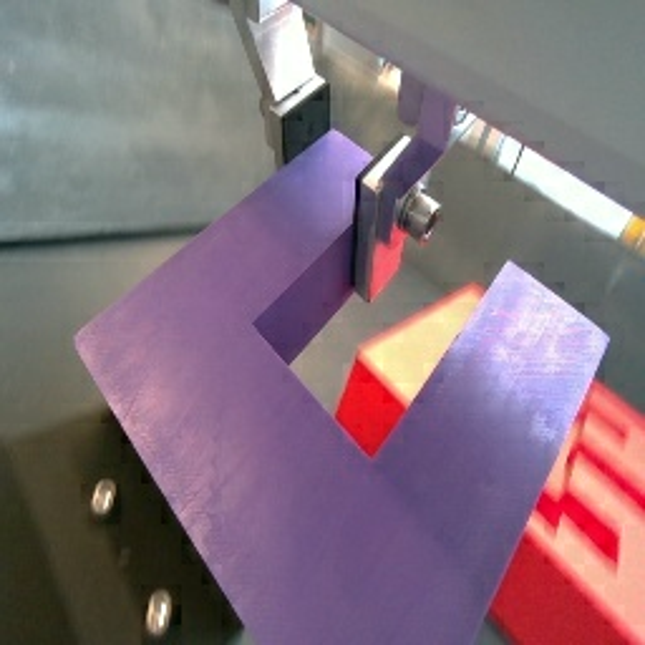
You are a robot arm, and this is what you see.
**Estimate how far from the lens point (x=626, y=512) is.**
Somewhere near 25.3 cm.

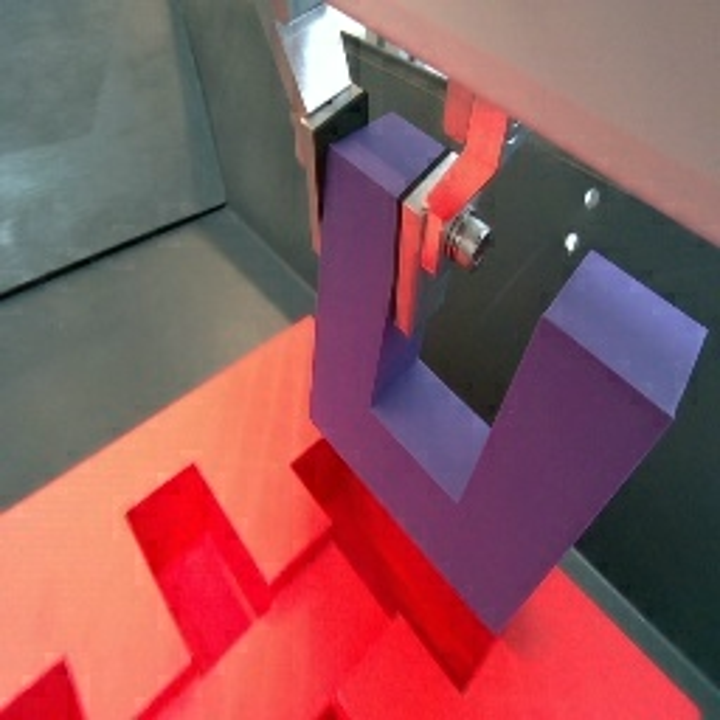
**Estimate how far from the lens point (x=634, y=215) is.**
Somewhere near 21.5 cm.

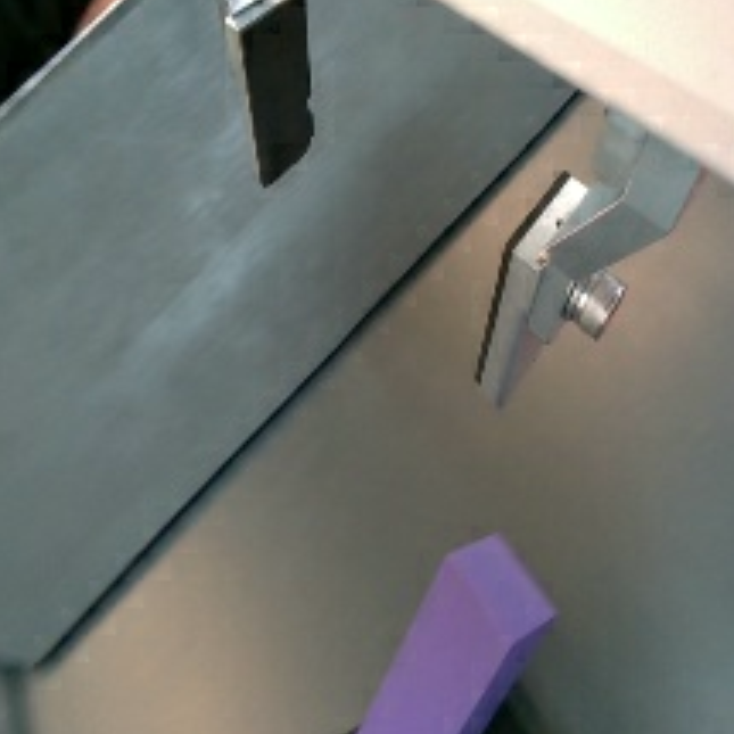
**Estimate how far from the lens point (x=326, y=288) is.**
Somewhere near 34.2 cm.

